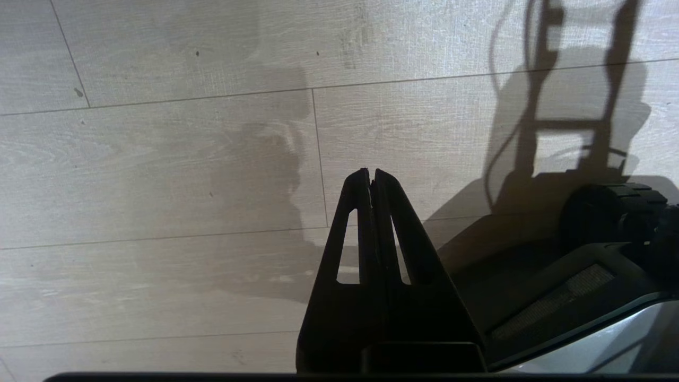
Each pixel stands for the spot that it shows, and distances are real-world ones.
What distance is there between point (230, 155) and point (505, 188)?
378 millimetres

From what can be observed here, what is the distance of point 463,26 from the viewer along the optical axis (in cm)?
39.6

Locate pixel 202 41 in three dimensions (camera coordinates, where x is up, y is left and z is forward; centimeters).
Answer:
(17.9, 16.4, 40.4)

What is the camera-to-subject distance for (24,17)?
39.6cm

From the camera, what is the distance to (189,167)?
46.7cm

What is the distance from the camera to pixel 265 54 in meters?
0.410

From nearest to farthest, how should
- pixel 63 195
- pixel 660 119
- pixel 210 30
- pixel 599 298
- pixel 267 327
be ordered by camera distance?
pixel 599 298, pixel 210 30, pixel 660 119, pixel 63 195, pixel 267 327

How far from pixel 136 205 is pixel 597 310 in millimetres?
547

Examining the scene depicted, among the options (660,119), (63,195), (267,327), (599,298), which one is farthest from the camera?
(267,327)

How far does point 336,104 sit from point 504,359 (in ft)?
1.067

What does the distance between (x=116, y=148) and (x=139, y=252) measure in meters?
0.165

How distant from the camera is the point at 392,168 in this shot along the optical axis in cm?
46.6

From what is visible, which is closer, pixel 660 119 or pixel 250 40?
pixel 250 40

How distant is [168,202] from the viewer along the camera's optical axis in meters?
0.489

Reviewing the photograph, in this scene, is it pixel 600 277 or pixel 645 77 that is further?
pixel 645 77

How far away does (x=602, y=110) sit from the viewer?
0.434 m

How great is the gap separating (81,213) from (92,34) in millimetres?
250

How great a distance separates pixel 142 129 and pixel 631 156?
64.6 cm

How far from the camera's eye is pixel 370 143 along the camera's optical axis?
45.3 centimetres

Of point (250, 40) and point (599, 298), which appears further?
point (250, 40)

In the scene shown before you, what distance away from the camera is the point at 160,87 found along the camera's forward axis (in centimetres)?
42.6

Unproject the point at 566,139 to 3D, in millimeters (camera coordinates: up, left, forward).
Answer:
(70, -293, 449)

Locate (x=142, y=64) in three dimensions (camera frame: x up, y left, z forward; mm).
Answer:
(156, 242, 415)
